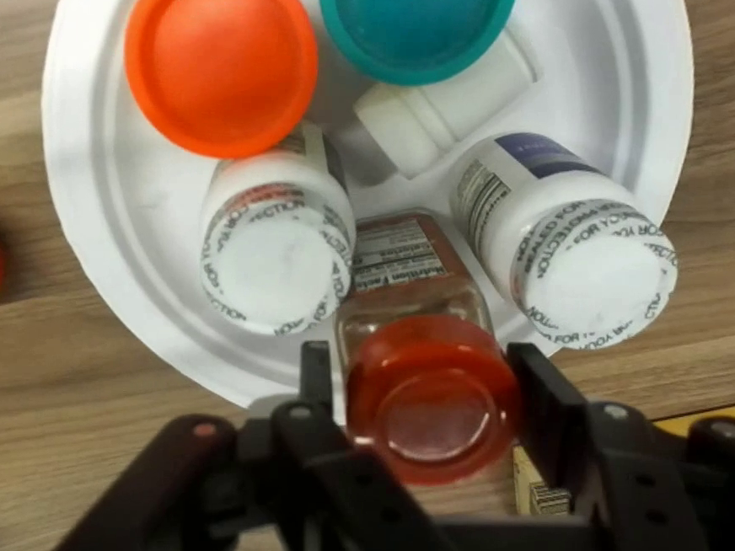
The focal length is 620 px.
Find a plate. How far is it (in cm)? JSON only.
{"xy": [606, 35], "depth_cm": 20.6}
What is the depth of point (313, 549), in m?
0.104
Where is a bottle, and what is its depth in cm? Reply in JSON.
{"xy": [576, 256], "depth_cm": 15.8}
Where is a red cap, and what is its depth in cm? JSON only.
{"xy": [434, 402], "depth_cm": 14.6}
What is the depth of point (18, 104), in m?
0.220
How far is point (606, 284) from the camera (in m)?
0.161
